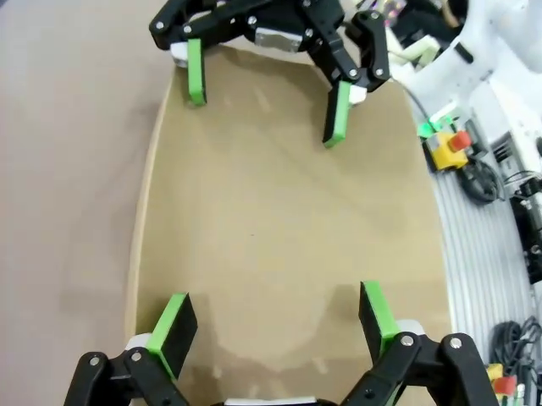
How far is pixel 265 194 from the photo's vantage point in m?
0.178

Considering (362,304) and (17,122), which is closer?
(362,304)

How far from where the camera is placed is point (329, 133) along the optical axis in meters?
0.187

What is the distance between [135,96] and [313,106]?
0.167 metres

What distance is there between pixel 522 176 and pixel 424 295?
81.7 centimetres

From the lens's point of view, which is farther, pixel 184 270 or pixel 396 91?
pixel 396 91

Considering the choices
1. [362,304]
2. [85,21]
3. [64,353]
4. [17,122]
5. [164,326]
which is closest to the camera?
[164,326]

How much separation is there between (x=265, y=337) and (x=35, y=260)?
17.3cm

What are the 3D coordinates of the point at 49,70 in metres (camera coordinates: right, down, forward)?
(-0.222, -0.137, 0.229)

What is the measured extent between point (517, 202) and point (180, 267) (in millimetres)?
902

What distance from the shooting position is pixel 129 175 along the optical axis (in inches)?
8.96

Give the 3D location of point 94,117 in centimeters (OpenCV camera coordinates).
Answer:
(-15.6, -7.9, 23.2)

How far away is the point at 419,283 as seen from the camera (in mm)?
162

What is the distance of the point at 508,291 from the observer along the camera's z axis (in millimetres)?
563

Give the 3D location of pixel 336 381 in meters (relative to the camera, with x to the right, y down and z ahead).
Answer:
(0.034, 0.091, 0.141)

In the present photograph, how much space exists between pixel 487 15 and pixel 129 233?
678 mm

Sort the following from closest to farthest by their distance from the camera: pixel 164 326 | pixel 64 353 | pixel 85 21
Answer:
pixel 164 326
pixel 64 353
pixel 85 21

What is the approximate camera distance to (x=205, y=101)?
18.6 centimetres

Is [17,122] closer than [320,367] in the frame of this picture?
No

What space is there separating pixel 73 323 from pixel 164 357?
121 millimetres

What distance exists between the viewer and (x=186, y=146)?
0.177 meters

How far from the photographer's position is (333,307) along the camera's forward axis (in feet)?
0.514

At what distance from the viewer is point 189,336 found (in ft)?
0.426
